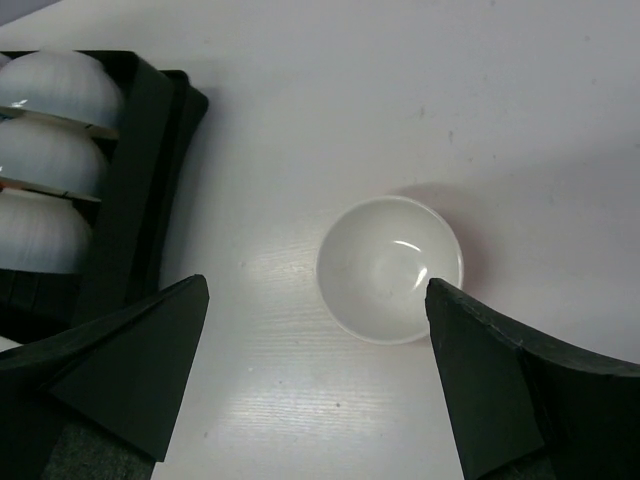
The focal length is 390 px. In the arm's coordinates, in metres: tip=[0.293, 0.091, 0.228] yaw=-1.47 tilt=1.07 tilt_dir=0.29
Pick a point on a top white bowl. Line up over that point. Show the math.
Top white bowl: pixel (381, 254)
Spot straight below the gripper: (405, 295)
Offset right in the image ≈ -0.020 m
Offset up in the image ≈ 0.038 m
Image right, in the arm's axes = (cos(yaw), sin(yaw)) = (cos(-1.47), sin(-1.47)) = (0.101, -0.995)
Image up, in the arm's axes = (-sin(yaw), cos(yaw)) = (0.995, 0.101)
Move = offset right × image right + offset up × image up = -0.020 × (0.101, -0.995) + 0.038 × (0.995, 0.101) = (0.036, 0.024) m
Goal = tip + move = (0.293, 0.091) + (0.036, 0.024) = (0.329, 0.115) m
Distance to move = √(0.036² + 0.024²) = 0.043 m
Already lined up (within 0.02 m)? 0.043 ≥ 0.02, so no
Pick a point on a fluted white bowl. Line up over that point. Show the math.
Fluted white bowl: pixel (45, 235)
Spot straight below the gripper: (405, 295)
Offset right in the image ≈ -0.282 m
Offset up in the image ≈ 0.051 m
Image right, in the arm's axes = (cos(yaw), sin(yaw)) = (cos(-1.47), sin(-1.47)) = (0.101, -0.995)
Image up, in the arm's axes = (-sin(yaw), cos(yaw)) = (0.995, 0.101)
Move = offset right × image right + offset up × image up = -0.282 × (0.101, -0.995) + 0.051 × (0.995, 0.101) = (0.022, 0.286) m
Goal = tip + move = (0.293, 0.091) + (0.022, 0.286) = (0.315, 0.377) m
Distance to move = √(0.022² + 0.286²) = 0.287 m
Already lined up (within 0.02 m)? 0.287 ≥ 0.02, so no
